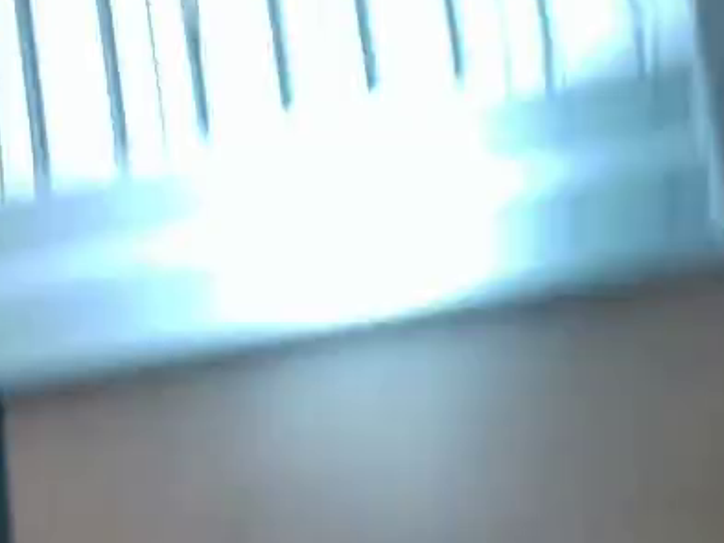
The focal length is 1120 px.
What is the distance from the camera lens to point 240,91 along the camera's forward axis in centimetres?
38.3

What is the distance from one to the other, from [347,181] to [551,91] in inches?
2.87

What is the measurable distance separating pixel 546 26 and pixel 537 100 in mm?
26

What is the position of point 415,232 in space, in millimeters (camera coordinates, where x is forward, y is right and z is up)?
(364, 17, 13)

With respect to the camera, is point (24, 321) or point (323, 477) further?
point (323, 477)

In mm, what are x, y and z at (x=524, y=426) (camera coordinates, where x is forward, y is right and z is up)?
(413, 59, -57)

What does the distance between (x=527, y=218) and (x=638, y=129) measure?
4.5 cm

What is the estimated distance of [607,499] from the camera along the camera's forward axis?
0.405 m

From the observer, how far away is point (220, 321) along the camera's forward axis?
0.377 m

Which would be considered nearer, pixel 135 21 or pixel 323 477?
pixel 135 21

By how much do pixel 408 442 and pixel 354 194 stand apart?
0.345 ft

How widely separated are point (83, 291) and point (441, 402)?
0.442 ft

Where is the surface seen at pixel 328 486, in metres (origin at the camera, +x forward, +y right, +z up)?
(0.426, -0.012, -0.080)

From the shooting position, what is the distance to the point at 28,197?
1.297ft

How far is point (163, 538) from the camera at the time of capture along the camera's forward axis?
437 millimetres

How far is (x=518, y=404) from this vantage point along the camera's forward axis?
16.30 inches

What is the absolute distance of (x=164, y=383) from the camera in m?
0.441

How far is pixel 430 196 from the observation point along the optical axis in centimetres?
36.4

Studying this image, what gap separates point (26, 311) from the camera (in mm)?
394

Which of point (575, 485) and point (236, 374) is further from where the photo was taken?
point (236, 374)

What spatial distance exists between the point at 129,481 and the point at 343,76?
180 mm
